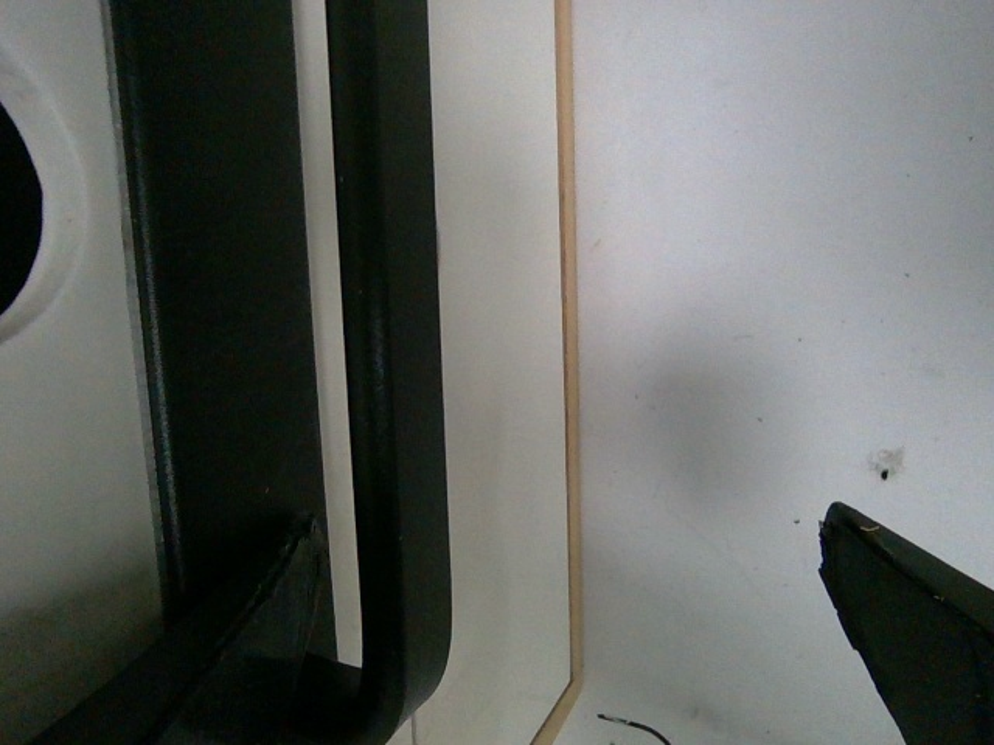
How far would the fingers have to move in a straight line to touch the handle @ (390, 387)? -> Around 36 millimetres to the handle @ (390, 387).
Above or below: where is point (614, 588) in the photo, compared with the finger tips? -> In the photo, point (614, 588) is below the finger tips.
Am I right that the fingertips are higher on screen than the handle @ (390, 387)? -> No.
